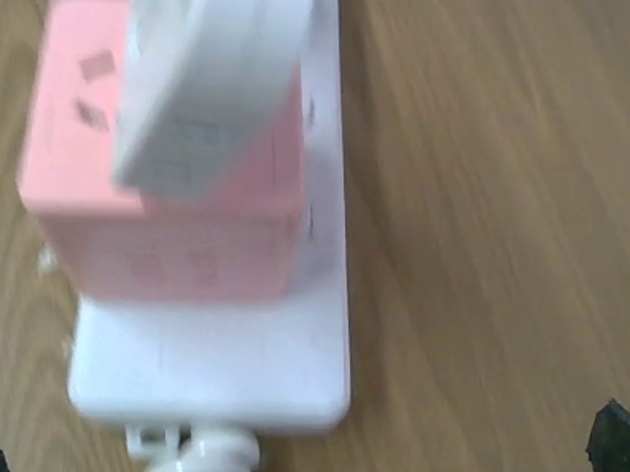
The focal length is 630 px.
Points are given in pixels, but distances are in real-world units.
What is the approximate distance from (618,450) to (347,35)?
0.216 metres

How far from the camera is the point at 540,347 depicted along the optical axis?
22.1 centimetres

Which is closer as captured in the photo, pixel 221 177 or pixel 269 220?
pixel 221 177

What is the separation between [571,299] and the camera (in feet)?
0.758

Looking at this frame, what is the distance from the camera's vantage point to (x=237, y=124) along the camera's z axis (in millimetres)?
93

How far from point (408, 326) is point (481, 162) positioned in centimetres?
7.7

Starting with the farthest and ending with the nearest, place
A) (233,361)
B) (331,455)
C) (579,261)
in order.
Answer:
1. (579,261)
2. (331,455)
3. (233,361)

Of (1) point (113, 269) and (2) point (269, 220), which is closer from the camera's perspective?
(2) point (269, 220)

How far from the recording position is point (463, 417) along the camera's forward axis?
0.678 ft

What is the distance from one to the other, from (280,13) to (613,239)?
0.665 ft

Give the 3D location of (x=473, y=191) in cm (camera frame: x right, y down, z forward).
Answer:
(6.1, -1.7, 24.4)

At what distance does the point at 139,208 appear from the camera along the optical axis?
125 millimetres

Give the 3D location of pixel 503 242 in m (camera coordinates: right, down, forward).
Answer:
(0.071, 0.002, 0.237)

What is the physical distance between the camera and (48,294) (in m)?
0.203

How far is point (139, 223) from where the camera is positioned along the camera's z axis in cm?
13.0

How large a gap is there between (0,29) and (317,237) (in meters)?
0.160

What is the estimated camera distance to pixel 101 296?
169 mm

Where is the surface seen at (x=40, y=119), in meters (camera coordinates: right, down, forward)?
(-0.058, -0.025, 0.130)

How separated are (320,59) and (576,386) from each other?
0.479ft

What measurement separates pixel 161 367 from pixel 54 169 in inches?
2.70

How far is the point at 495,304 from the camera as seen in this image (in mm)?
225

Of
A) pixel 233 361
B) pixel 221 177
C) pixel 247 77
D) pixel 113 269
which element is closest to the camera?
pixel 247 77

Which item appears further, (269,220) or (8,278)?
(8,278)
